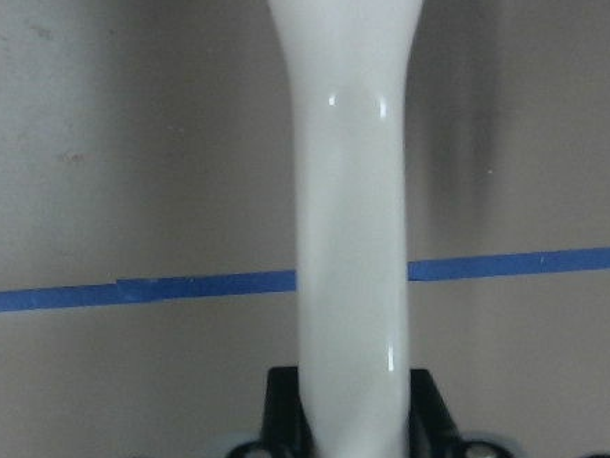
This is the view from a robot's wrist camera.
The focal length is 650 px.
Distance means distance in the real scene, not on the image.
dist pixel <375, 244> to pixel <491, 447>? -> 4.6 cm
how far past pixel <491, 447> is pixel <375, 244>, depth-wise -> 2.6 cm
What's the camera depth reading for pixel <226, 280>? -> 26.6 cm
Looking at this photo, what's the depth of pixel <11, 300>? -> 26.7 cm
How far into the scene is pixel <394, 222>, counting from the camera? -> 13.8 cm
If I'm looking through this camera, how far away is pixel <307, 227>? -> 13.8 cm
